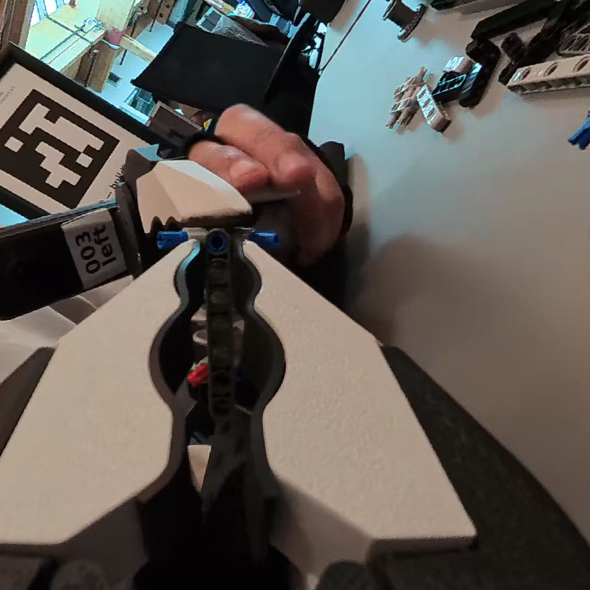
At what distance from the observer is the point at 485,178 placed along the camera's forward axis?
22.9 cm

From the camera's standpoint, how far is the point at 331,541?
6.7cm

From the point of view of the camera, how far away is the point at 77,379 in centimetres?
8.3

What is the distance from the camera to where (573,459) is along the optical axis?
13.3 cm

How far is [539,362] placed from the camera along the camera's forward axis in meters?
0.156

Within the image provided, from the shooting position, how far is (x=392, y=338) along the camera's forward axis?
0.228m

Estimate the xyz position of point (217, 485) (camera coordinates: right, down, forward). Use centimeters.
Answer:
(-4.1, 9.5, 25.4)

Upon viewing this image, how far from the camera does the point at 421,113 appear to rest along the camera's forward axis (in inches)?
12.85

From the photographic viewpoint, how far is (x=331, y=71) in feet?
2.122

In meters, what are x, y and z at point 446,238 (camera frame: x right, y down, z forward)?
(0.061, -0.024, 0.232)

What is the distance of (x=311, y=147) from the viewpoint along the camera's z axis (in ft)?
0.971
